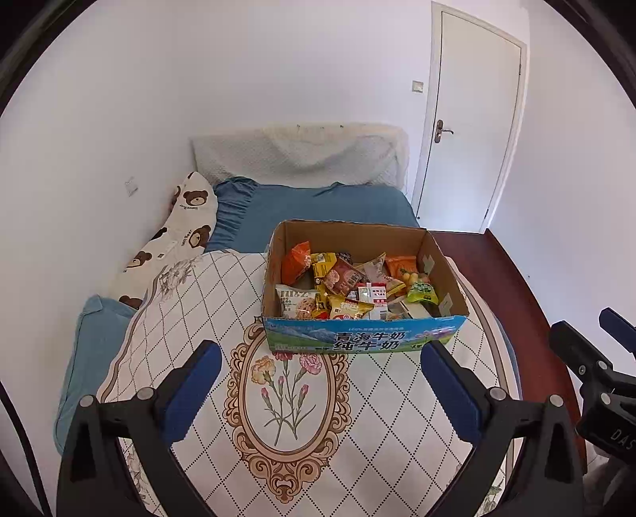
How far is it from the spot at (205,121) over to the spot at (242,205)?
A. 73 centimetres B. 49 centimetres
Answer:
A.
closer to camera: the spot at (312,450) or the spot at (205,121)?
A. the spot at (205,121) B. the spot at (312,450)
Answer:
B.
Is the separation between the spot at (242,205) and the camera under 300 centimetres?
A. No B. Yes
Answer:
B.
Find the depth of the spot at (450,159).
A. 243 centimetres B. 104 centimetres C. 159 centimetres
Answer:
C.
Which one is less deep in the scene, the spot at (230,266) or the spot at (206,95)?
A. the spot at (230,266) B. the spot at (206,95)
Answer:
A.
